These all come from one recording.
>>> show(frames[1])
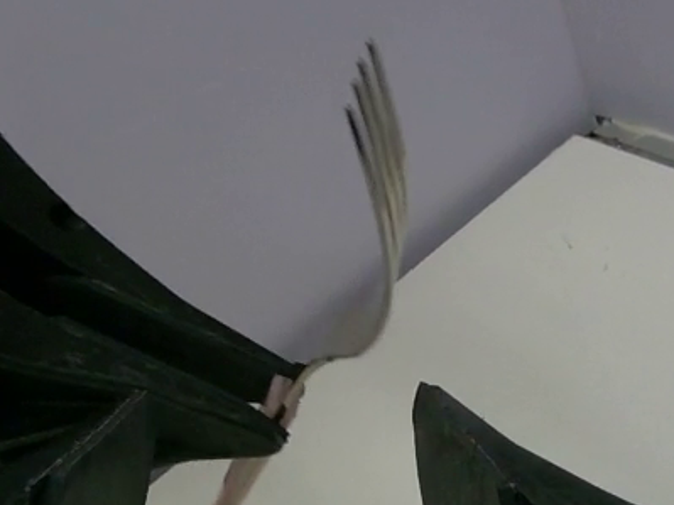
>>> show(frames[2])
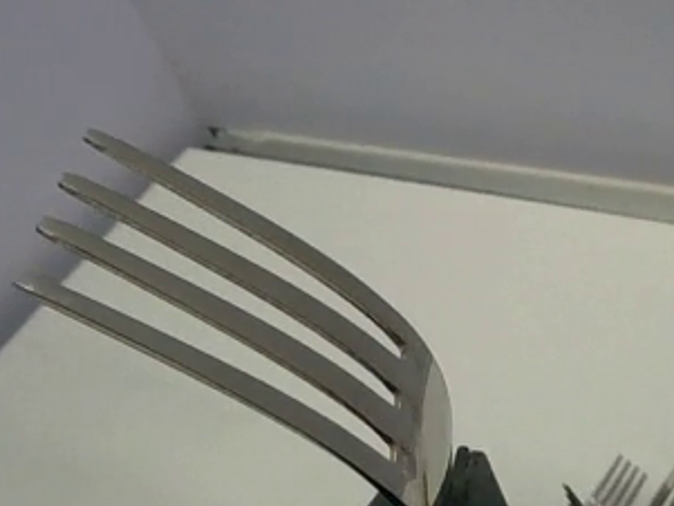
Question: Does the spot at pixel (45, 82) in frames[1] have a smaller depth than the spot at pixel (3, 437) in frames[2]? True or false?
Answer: true

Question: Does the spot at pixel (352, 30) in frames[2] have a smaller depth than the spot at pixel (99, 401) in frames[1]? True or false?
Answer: false

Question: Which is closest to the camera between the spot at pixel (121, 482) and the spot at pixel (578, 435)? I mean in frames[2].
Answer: the spot at pixel (578, 435)

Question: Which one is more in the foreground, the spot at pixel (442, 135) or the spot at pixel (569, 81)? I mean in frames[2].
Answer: the spot at pixel (569, 81)

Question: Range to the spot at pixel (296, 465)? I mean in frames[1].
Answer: 65.4 cm

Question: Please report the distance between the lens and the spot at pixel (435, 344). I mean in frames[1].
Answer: 68.5 cm

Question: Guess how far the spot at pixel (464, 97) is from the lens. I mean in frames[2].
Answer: 75.7 cm

